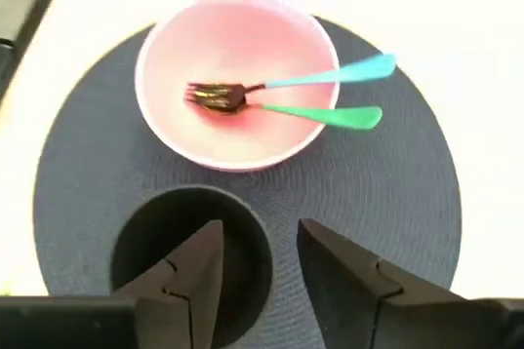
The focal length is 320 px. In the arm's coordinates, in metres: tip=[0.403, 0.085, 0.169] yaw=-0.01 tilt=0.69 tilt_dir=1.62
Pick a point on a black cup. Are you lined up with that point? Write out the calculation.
Black cup: at (167, 219)
Spot straight below the gripper: (255, 245)
Error right in the picture ~ -0.045 m
Error up in the picture ~ 0.014 m
Picture right, in the arm's axes = (cos(yaw), sin(yaw)) = (cos(-0.01), sin(-0.01)) = (1.000, -0.010)
Picture up, in the arm's axes = (-sin(yaw), cos(yaw)) = (0.010, 1.000)
Move = error right * picture right + error up * picture up = -0.045 * (1.000, -0.010) + 0.014 * (0.010, 1.000) = (-0.045, 0.014) m
Target = tip + move = (0.403, 0.085) + (-0.045, 0.014) = (0.358, 0.099) m
Length of the move = sqrt((-0.045)**2 + 0.014**2) = 0.047 m
Lined up (within 0.02 m)? 0.047 >= 0.02, so no
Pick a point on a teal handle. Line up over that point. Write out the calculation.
Teal handle: at (376, 67)
Spot straight below the gripper: (255, 245)
Error right in the picture ~ 0.084 m
Error up in the picture ~ 0.119 m
Picture right, in the arm's axes = (cos(yaw), sin(yaw)) = (cos(-0.01), sin(-0.01)) = (1.000, -0.010)
Picture up, in the arm's axes = (-sin(yaw), cos(yaw)) = (0.010, 1.000)
Move = error right * picture right + error up * picture up = 0.084 * (1.000, -0.010) + 0.119 * (0.010, 1.000) = (0.085, 0.118) m
Target = tip + move = (0.403, 0.085) + (0.085, 0.118) = (0.488, 0.203) m
Length of the move = sqrt(0.085**2 + 0.118**2) = 0.145 m
Lined up already (within 0.02 m)? 0.145 >= 0.02, so no
